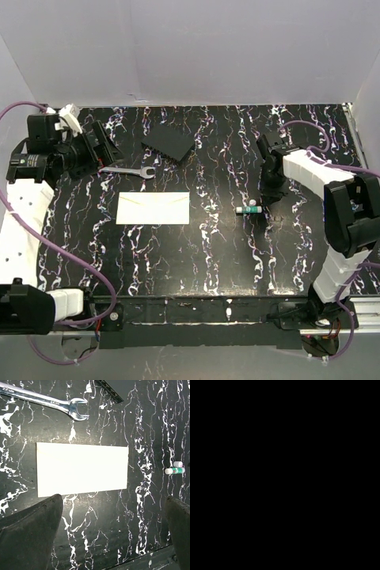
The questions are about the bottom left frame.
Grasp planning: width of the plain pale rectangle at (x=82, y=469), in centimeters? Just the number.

10.9

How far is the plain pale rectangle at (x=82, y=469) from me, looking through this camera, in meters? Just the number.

0.389

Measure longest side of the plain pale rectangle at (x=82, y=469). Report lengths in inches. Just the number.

8.6

